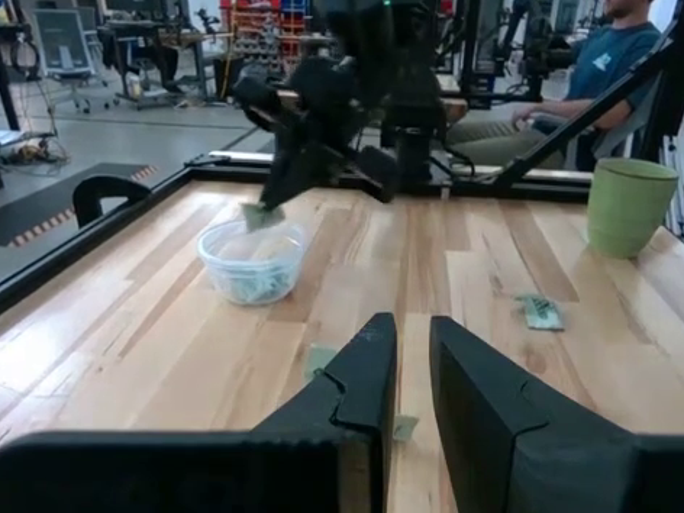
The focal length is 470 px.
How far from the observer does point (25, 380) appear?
35.6 cm

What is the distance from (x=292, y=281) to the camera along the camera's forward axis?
462 millimetres

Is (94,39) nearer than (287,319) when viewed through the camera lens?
No

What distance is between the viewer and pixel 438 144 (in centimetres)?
78.6

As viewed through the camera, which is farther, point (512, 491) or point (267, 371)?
point (267, 371)

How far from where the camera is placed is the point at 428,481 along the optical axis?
273 mm

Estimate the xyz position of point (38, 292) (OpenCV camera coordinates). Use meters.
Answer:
(-0.292, 0.034, 0.470)

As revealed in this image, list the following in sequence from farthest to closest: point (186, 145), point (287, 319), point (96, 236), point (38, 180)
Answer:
point (186, 145) → point (38, 180) → point (96, 236) → point (287, 319)

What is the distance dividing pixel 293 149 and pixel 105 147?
3753 millimetres

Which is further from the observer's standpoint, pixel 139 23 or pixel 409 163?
pixel 139 23

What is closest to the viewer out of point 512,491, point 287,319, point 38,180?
point 512,491

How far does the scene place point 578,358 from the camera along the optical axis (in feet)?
1.214

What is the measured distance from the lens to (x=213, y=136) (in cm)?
398.4

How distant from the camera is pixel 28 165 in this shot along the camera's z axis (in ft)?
11.923

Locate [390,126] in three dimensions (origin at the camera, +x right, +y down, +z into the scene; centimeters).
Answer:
(7.6, -20.0, 72.3)

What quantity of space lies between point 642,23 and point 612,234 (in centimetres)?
130.7

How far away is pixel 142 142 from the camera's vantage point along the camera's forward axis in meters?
3.819

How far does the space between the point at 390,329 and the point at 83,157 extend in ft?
12.822

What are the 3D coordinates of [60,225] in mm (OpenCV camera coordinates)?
(-1548, -172, 2681)

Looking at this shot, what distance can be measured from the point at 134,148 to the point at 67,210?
958 millimetres

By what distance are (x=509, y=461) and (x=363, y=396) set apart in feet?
0.070

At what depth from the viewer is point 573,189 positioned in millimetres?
717

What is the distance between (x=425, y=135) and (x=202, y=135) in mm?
3655
